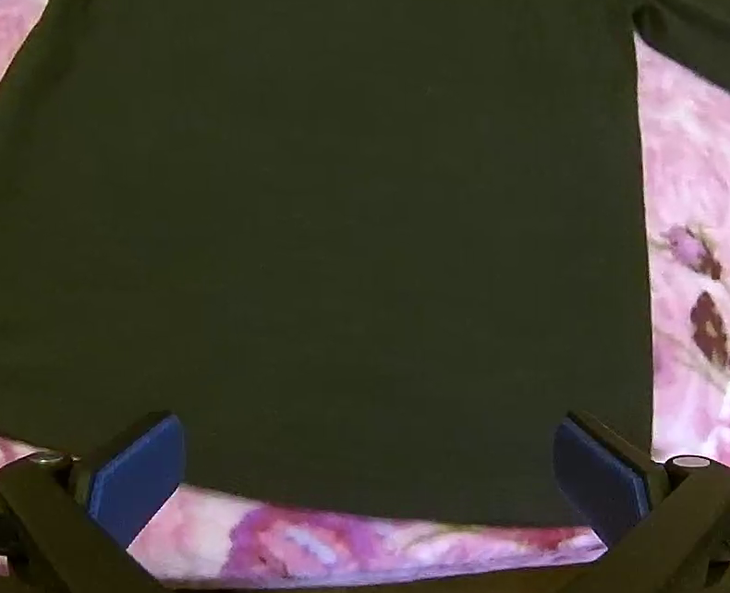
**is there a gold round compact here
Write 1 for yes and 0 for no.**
0

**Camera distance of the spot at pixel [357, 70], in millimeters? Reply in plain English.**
Looks like 469 millimetres.

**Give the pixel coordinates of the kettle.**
I can't see the kettle here.

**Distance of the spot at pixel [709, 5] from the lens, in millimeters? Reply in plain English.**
I'd estimate 507 millimetres.

